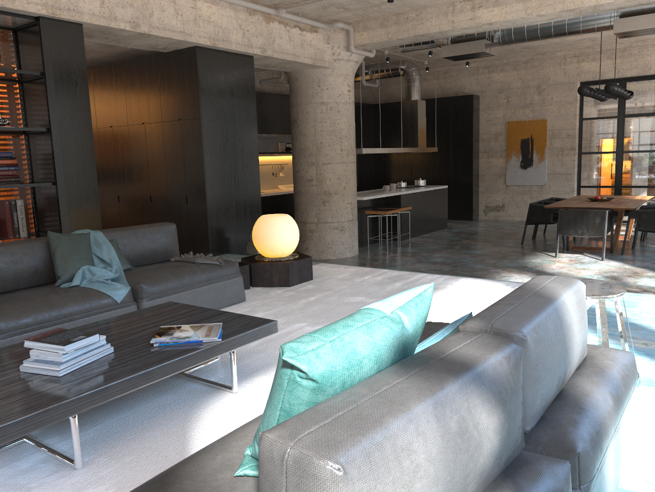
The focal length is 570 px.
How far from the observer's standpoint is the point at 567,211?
869 cm

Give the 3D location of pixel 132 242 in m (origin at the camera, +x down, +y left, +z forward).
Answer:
(-0.03, 1.56, 4.54)

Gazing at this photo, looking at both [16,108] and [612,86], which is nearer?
[16,108]

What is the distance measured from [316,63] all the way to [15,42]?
163 inches

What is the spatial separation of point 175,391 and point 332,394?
1887 mm

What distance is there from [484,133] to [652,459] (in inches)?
491

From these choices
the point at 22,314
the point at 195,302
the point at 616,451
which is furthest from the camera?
the point at 195,302

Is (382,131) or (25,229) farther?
(382,131)

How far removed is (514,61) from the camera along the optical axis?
13.2 m

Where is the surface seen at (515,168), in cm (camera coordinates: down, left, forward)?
(-185, -447, 1351)

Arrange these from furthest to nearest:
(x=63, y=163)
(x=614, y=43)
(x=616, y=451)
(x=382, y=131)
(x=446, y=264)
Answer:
(x=382, y=131) → (x=614, y=43) → (x=446, y=264) → (x=63, y=163) → (x=616, y=451)

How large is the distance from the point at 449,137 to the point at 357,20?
609 centimetres

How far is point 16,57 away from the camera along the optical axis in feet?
18.6

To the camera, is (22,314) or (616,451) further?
(22,314)

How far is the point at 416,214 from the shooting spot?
11.4m

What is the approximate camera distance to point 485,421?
1314mm

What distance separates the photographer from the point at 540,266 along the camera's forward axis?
26.6 ft

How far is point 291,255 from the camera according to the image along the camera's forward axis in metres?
5.59

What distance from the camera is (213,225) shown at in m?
7.18

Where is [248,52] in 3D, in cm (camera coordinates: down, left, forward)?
(-250, 102, 735)

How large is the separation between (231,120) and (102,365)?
17.4ft

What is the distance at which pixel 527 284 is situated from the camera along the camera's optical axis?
7.09 feet

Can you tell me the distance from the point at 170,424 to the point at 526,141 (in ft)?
40.7
